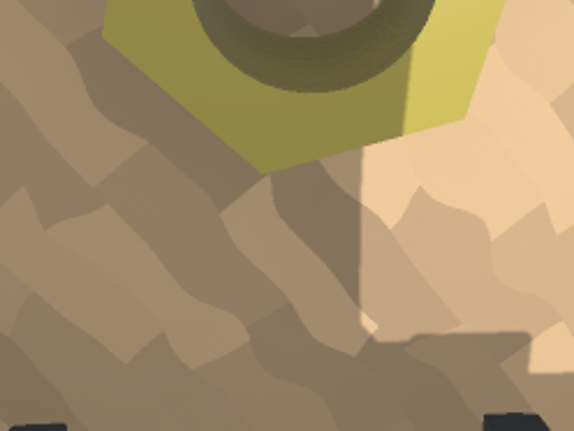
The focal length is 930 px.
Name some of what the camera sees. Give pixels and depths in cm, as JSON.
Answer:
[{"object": "nut", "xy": [362, 61], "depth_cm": 10.1}]

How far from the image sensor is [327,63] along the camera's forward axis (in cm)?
10.4

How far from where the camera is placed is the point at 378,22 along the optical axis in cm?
10.8

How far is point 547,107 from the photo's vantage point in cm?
11.9

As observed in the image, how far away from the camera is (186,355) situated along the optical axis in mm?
135

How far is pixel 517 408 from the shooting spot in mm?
141
